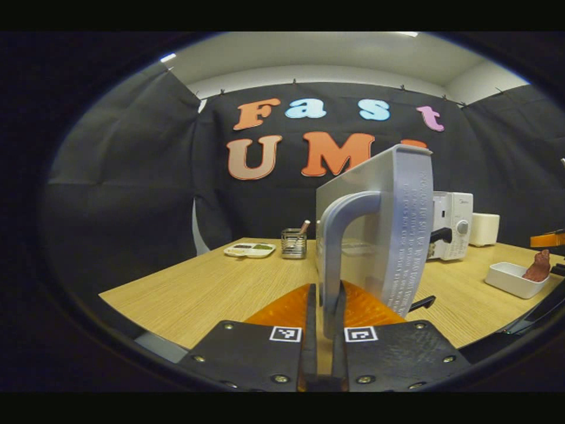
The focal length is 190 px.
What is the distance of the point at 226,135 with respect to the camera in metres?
1.08

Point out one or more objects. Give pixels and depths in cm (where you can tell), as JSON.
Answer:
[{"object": "microwave door", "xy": [380, 218], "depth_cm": 11.3}, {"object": "wire holder", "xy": [293, 242]}, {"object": "dish", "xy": [509, 278]}, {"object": "small compartment tray", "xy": [249, 249]}]

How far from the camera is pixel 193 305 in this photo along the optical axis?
265mm

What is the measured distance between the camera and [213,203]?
112.7 cm

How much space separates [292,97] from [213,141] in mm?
594

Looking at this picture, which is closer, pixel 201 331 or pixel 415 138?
pixel 201 331

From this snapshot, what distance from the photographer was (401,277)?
0.333 ft

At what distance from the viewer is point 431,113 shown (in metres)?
0.68

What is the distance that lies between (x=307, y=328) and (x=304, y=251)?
51.7cm

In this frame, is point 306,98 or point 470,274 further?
point 306,98

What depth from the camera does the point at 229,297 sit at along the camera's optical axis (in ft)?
1.03

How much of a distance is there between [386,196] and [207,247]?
119.9 cm

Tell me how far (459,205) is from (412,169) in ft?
1.44

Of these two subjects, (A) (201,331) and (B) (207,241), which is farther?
(B) (207,241)

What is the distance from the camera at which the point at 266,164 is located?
0.99 m

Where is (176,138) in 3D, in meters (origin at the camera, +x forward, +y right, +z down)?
(0.965, -0.688, -0.509)

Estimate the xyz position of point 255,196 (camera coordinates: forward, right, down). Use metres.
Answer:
(1.025, -0.152, -0.096)

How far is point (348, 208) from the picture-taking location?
0.11 metres
